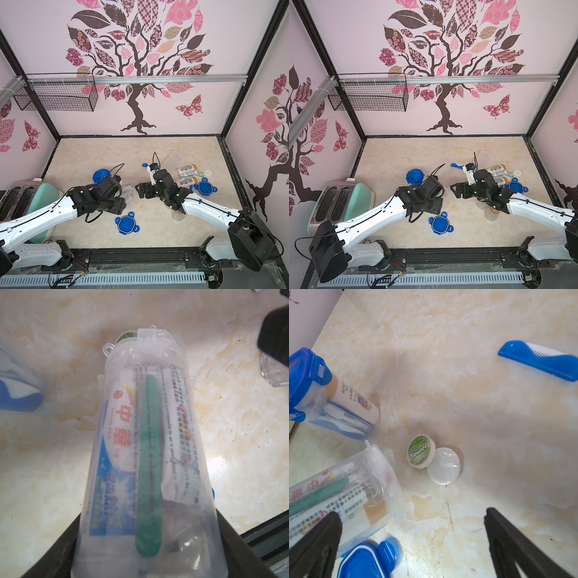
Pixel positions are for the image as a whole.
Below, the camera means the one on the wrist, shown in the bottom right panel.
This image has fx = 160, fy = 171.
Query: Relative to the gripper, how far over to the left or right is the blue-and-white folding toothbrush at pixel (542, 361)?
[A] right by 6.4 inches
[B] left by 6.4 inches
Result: [A] right by 6.4 inches
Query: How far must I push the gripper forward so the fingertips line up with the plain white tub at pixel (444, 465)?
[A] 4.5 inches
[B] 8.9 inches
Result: [A] 4.5 inches
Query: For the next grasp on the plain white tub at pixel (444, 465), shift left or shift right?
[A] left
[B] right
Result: [B] right
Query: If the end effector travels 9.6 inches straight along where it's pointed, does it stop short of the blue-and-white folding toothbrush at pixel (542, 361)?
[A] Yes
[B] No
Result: [B] No
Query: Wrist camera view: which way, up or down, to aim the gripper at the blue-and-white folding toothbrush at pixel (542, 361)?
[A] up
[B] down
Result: [A] up
